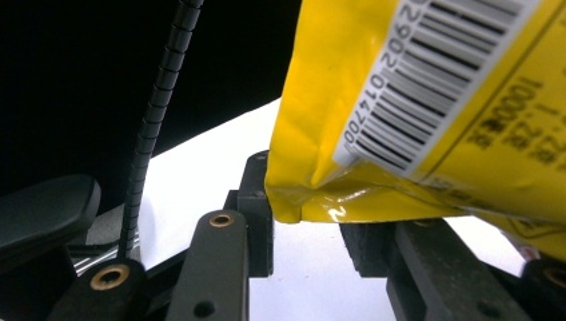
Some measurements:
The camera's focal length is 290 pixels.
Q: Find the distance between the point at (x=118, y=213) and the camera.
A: 127.9 centimetres
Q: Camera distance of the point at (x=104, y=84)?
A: 76.2 centimetres
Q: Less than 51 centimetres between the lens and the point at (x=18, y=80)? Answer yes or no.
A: no
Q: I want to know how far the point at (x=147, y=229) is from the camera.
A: 31.0 centimetres
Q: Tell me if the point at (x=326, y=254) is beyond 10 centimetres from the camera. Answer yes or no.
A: yes
